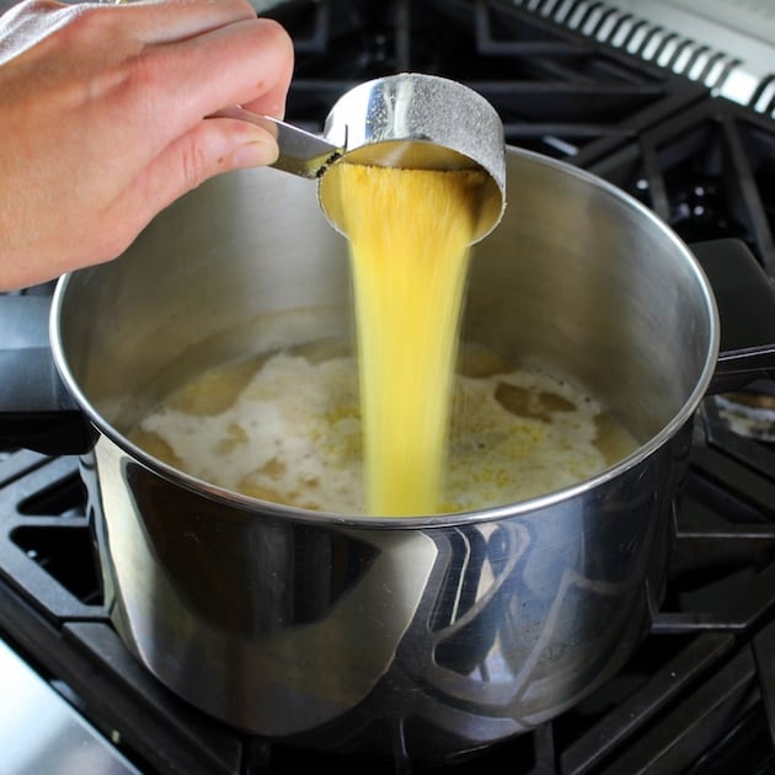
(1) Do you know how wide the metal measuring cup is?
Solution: 0.064 meters
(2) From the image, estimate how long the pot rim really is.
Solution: 0.200 meters
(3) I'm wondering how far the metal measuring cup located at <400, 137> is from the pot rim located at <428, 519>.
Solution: 0.159 meters
